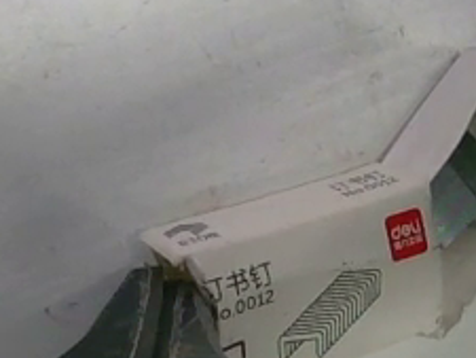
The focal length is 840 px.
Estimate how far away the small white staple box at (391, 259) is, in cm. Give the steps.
Physical span ≈ 3.5 cm
Endpoints: (343, 174), (435, 336)
Span in the image = √((435 − 343)² + (336 − 174)²) = 186 px
Distance = focal length × physical span ÷ span in the image = 840 × 3.5 ÷ 186 = 15.8 cm
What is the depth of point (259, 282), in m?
0.14
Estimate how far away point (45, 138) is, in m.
0.14
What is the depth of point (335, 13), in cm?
16.1
